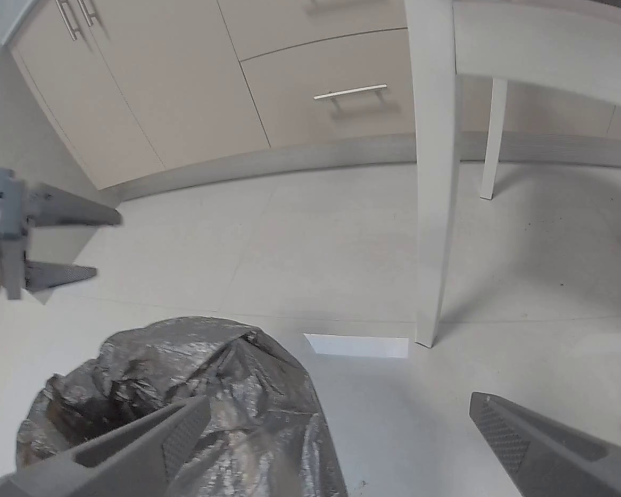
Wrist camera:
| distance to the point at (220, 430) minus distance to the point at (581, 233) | -25.8 cm |
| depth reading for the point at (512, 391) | 27.5 cm |
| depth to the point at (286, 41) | 48.1 cm |
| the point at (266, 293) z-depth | 51.1 cm |
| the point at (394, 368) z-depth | 35.1 cm |
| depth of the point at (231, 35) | 48.7 cm |
